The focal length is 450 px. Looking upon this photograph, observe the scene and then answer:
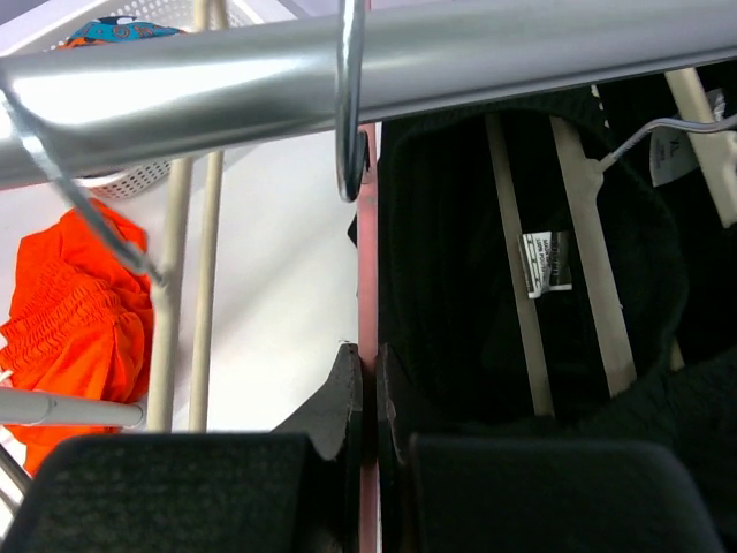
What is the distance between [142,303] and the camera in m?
0.514

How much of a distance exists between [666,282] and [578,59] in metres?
0.121

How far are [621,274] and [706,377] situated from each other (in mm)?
47

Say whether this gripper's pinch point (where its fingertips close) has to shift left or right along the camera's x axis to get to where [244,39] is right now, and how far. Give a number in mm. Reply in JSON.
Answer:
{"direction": "left", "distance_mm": 20}

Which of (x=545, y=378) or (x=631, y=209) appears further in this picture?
(x=545, y=378)

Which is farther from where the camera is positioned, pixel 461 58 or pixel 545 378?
pixel 545 378

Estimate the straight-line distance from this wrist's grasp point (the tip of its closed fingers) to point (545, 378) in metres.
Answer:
0.102

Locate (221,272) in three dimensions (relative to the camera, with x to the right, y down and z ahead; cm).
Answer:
(-20.3, -1.2, 60.5)

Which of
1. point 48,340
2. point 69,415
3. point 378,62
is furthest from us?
point 48,340

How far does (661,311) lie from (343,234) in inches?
19.98

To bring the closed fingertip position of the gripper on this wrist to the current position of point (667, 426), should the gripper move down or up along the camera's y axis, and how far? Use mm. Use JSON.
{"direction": "down", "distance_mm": 29}

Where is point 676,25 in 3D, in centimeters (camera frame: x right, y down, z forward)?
(6.2, -5.3, 9.2)

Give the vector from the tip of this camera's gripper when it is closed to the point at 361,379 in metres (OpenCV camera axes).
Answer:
(-0.001, 0.002, -0.049)

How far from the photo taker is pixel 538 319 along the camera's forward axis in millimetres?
222

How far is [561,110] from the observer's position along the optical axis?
6.88 inches

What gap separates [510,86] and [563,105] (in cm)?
10.0

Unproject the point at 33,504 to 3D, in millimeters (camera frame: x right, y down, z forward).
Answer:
(-23, 15, 31)

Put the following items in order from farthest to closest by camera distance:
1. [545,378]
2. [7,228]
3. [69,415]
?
[7,228], [69,415], [545,378]

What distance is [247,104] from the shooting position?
7.6 cm

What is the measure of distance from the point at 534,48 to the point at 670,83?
0.165m

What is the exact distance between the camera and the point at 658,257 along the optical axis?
0.589ft

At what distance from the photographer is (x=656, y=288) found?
0.568ft

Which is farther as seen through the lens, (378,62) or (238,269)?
(238,269)

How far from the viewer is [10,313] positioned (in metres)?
0.524

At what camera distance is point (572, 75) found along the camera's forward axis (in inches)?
3.65

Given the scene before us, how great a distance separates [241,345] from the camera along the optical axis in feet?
1.910

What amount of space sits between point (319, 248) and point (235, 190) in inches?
5.75
